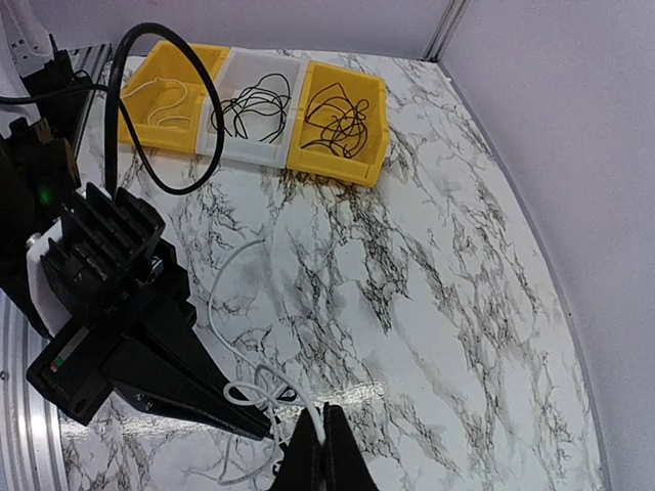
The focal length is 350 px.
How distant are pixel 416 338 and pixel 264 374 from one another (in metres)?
0.18

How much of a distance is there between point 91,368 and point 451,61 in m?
0.84

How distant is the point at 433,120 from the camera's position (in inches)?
23.64

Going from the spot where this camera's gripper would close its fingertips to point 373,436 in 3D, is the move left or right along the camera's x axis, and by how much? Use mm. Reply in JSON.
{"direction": "right", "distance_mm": 57}

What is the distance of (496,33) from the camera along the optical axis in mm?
546

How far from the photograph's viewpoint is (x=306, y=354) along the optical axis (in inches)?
14.49

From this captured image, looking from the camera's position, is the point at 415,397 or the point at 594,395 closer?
the point at 415,397

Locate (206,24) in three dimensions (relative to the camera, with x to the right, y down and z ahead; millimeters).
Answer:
(-225, -435, 586)

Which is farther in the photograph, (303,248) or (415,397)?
(303,248)

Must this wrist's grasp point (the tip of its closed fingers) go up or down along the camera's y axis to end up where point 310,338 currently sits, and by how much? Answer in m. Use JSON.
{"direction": "down", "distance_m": 0.053}

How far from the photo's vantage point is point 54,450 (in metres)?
0.26

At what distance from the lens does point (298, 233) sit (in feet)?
1.42

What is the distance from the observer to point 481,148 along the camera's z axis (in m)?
0.59

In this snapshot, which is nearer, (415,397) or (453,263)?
(415,397)

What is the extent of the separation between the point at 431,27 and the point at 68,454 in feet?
3.25

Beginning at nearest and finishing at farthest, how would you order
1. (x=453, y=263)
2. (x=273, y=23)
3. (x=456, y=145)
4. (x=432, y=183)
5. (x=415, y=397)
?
1. (x=415, y=397)
2. (x=453, y=263)
3. (x=432, y=183)
4. (x=456, y=145)
5. (x=273, y=23)

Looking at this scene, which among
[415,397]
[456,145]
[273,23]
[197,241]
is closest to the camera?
[415,397]

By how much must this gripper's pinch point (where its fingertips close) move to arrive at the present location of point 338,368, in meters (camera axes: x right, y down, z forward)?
(0.020, 0.085, 0.274)

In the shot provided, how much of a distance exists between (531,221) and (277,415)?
51.0 centimetres

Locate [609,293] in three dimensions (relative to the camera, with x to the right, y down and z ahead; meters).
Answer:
(0.437, 0.076, 0.403)

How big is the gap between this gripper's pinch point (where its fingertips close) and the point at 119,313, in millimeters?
105

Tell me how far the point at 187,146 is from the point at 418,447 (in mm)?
460

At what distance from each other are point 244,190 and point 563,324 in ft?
1.71

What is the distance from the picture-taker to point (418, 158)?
541 mm

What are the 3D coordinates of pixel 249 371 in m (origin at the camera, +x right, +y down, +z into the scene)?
(-0.073, 0.135, 0.346)

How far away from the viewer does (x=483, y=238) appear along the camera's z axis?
0.49 metres

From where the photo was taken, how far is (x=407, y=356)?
388 millimetres
